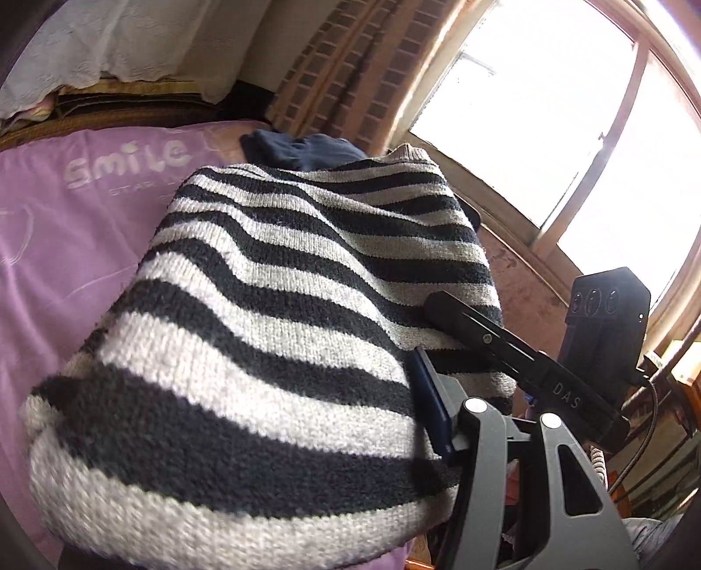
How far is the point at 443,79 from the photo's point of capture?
1.894ft

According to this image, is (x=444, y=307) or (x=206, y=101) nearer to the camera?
(x=444, y=307)

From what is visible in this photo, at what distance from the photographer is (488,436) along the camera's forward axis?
60 millimetres

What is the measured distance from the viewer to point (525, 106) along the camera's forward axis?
0.512m

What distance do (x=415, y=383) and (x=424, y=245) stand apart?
0.237ft

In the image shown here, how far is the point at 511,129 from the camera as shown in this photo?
0.556 m

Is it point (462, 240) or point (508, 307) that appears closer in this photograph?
point (462, 240)

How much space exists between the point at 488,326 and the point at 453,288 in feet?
0.086

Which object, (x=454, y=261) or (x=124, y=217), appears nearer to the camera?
(x=454, y=261)

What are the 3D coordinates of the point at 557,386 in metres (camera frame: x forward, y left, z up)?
(0.094, -0.100, -0.047)

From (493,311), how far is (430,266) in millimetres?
41

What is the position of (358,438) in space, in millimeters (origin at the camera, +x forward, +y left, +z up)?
(65, -3, -40)

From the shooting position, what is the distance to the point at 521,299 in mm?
561

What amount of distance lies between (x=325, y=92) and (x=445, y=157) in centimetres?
36.3

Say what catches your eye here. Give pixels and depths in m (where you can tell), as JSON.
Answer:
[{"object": "brown checked curtain", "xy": [346, 75], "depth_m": 0.448}, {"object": "wide window", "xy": [548, 127]}, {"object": "lilac sheet", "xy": [57, 228]}]

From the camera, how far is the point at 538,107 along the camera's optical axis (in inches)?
19.44

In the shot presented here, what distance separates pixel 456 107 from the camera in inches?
23.57

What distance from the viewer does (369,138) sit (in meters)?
0.505
